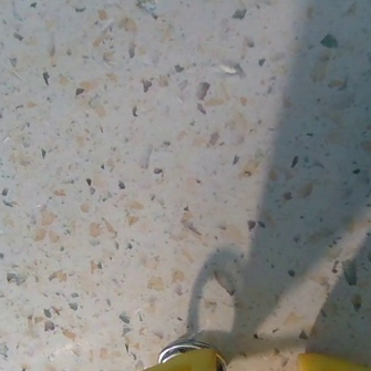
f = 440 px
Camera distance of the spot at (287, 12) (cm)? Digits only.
8.0
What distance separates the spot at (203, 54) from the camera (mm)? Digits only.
88
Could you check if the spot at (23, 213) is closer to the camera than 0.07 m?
No
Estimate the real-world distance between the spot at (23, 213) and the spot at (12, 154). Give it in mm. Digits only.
14
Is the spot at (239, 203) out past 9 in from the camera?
No
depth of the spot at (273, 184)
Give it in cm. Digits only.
8.5
